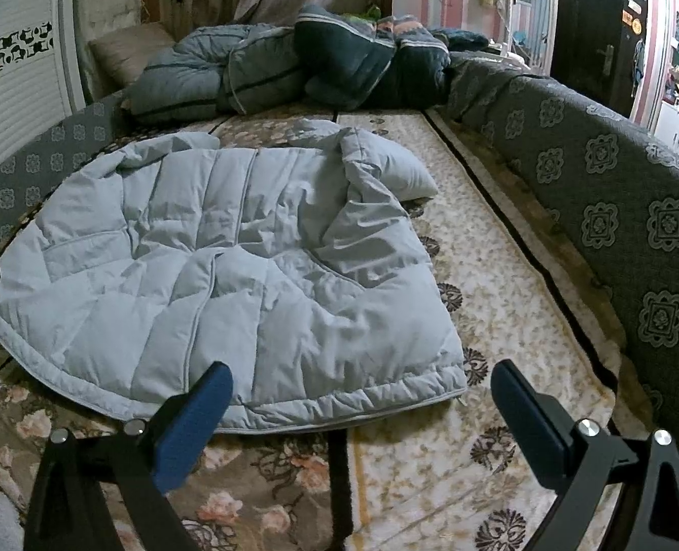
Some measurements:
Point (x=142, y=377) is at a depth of 22.2cm.
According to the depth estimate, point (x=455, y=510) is 17.7cm from the camera.
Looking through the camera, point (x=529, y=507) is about 16.3cm away.
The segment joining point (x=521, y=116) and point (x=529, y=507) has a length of 69.7cm.
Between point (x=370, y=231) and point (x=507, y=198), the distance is 33.3cm.
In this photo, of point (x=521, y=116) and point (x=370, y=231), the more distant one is point (x=521, y=116).
